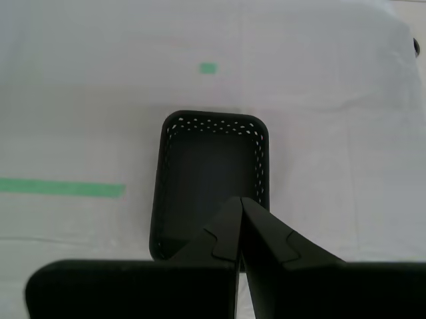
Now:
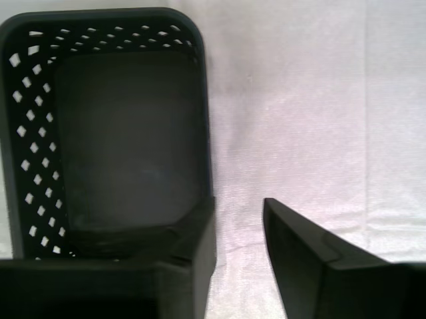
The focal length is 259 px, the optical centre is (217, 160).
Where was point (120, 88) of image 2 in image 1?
[209, 152]
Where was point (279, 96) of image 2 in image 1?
[301, 164]
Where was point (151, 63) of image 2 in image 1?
[228, 140]
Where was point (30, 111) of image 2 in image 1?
[166, 157]
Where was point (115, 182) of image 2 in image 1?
[199, 207]
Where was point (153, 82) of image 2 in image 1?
[229, 150]
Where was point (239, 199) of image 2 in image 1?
hidden
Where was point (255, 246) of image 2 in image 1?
hidden
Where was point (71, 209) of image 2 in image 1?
[169, 222]
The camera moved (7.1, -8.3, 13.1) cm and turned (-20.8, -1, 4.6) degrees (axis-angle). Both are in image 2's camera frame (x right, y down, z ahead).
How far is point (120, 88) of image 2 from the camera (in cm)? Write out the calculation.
Same point in image 1: (209, 152)
Lens distortion: small
With the camera's turn undone = (209, 152) rotated by (20.8, 1, -4.6) degrees = (208, 53)
Shift in x = 208 − 120 = 88 px
Pixels from centre = 208 − 217 = -9 px
Depth = (focal length × move right − pixels from centre × move ahead) ÷ shift = (259 × 7.1 − (-9) × 13.1) ÷ 88 = (1838.9 − (-117.9)) ÷ 88 = 1956.8 ÷ 88 = 22.2 cm
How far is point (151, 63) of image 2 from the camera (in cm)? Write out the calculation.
Same point in image 1: (228, 140)
Lens distortion: small
With the camera's turn undone = (228, 140) rotated by (20.8, 1, -4.6) degrees = (228, 37)
Shift in x = 228 − 151 = 77 px
Pixels from centre = 228 − 217 = 11 px
Depth = (focal length × move right − pixels from centre × move ahead) ÷ shift = (259 × 7.1 − 11 × 13.1) ÷ 77 = (1838.9 − 144.1) ÷ 77 = 1694.8 ÷ 77 = 22.0 cm
